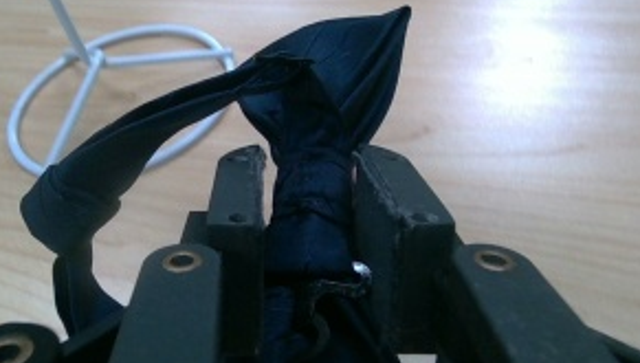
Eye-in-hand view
Distance, the spot at pixel (x=592, y=47) to the spot at pixel (x=621, y=137)?
A: 4.1 in B: 2.7 in C: 1.7 in D: 6.3 in
Answer:
B: 2.7 in
How far from the spot at pixel (x=414, y=214) is the spot at pixel (x=590, y=229)?
A: 9.4 in B: 2.2 in C: 3.5 in D: 5.8 in
Answer:
D: 5.8 in
How far away from the viewer does the spot at pixel (x=592, y=47) sit?
A: 6.6 in B: 4.1 in C: 2.6 in D: 10.4 in
Answer:
D: 10.4 in
Is it the spot at pixel (x=621, y=137) or the spot at pixel (x=27, y=27) that's closer to the camera?
A: the spot at pixel (x=621, y=137) B: the spot at pixel (x=27, y=27)
Answer:
A: the spot at pixel (x=621, y=137)
Straight-line distance, the spot at pixel (x=25, y=331) to the spot at pixel (x=27, y=27)?
A: 14.4 in B: 6.7 in C: 9.8 in
Answer:
A: 14.4 in
